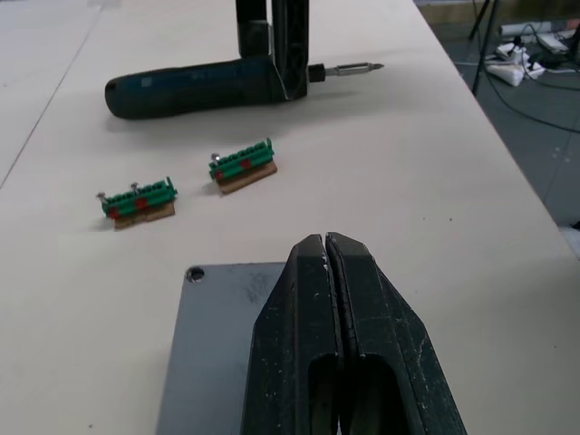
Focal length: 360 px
Quick one: depth of the point at 177,101 (mm)?
Answer:
The point at 177,101 sits about 306 millimetres away.
Quick one: depth of the point at 555,40 (mm)?
Answer:
The point at 555,40 sits about 1345 millimetres away.
Quick one: depth of the point at 188,95 (mm)?
Answer:
The point at 188,95 sits about 302 millimetres away.
Quick one: depth of the point at 2,380 (mm)?
Answer:
The point at 2,380 sits about 185 millimetres away.
